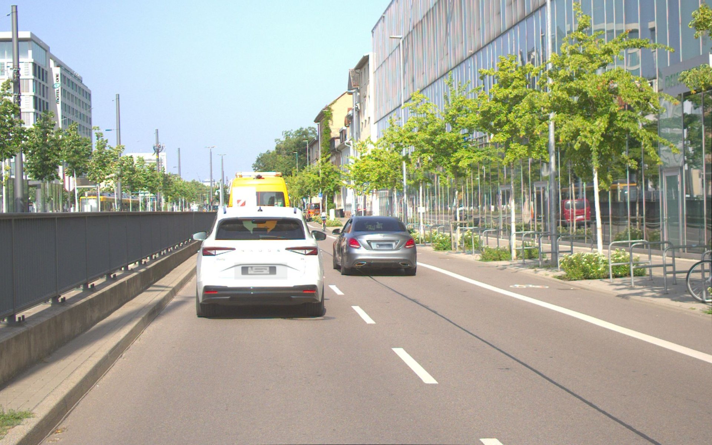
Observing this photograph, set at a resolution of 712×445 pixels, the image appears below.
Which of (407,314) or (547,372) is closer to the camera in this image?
(547,372)

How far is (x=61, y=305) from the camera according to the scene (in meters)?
13.7

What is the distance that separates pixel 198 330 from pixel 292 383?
5.60 metres

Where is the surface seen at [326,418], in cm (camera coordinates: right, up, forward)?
(-21, -158, 1009)

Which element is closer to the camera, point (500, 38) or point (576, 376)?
point (576, 376)

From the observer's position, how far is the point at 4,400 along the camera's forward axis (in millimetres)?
9899

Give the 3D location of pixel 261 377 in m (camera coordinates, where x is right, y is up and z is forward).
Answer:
(-0.92, -1.58, 12.65)

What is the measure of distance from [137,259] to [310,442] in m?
12.7

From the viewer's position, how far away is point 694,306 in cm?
2175

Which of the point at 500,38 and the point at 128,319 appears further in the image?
the point at 500,38

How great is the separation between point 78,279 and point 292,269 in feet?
10.6

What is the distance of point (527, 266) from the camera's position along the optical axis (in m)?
36.3

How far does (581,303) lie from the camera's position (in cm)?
2304

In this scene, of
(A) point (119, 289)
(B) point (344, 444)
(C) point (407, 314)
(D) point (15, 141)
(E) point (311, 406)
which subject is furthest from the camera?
(D) point (15, 141)

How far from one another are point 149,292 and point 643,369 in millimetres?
10307

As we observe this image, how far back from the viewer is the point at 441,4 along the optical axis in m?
78.3

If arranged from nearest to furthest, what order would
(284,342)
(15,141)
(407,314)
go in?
(284,342) → (407,314) → (15,141)

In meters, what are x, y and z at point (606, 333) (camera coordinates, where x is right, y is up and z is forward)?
(3.46, -1.57, 17.37)

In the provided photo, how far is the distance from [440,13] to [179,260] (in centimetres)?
5172

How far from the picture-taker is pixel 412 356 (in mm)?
14469

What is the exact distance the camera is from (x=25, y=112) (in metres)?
47.2

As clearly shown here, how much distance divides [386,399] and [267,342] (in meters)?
5.10

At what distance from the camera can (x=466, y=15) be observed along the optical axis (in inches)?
2724
